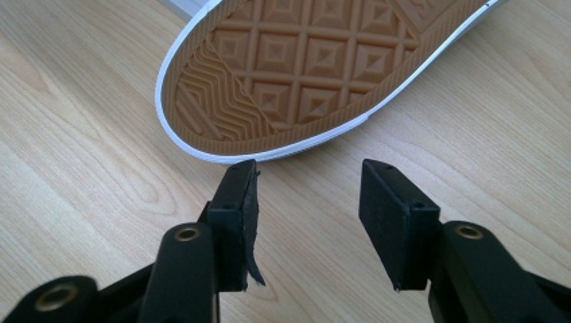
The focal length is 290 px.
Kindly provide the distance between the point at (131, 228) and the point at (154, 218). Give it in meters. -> Just about 0.014 meters.
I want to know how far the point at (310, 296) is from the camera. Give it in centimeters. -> The camera is 16.2 centimeters from the point at (310, 296).
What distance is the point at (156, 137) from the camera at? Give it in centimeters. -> Roughly 18.2 centimeters.
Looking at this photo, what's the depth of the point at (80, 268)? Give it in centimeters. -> Somewhere near 16.2 centimeters.
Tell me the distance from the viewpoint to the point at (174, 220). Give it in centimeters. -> 17.0 centimeters or so.
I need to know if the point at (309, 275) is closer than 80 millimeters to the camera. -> no
